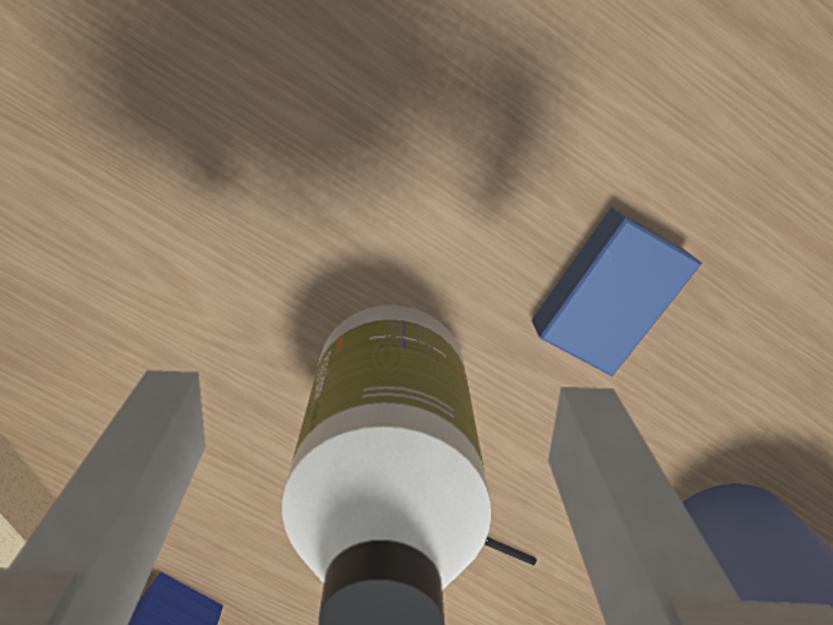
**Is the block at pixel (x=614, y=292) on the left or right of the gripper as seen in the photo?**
Right

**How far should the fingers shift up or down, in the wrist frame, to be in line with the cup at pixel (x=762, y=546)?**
Down 10.0cm

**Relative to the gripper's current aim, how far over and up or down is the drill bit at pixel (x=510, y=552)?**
Right 6.0cm and down 14.4cm

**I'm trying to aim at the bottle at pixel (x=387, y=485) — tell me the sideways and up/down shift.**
Right 0.2cm and down 2.9cm

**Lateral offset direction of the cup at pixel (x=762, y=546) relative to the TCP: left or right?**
Right

